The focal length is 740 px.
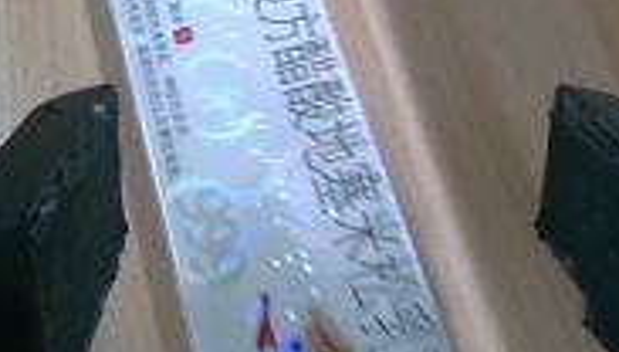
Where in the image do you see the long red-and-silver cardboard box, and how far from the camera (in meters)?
[282, 181], 0.132 meters

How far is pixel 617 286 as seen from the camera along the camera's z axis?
0.295 ft

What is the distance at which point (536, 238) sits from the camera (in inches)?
5.97

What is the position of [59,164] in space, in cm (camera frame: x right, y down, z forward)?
(-2.7, -0.1, 7.9)

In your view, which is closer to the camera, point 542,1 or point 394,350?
point 394,350

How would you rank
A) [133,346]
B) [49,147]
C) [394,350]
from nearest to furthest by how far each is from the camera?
[49,147] < [394,350] < [133,346]

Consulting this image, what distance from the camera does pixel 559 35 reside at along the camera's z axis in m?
0.164

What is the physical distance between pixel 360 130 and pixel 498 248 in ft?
0.131

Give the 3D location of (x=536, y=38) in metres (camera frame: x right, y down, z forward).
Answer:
(0.050, -0.031, 0.164)

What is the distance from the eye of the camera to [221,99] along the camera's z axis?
0.136m

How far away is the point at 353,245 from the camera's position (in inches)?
5.10

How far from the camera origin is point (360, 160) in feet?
0.437

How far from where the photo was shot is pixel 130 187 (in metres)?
0.155

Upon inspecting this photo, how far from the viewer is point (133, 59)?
0.139m

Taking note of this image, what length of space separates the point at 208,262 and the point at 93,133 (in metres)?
0.046

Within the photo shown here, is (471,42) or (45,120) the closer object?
(45,120)

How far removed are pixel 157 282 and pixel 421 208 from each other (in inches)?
2.19

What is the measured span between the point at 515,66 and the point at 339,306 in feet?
0.230
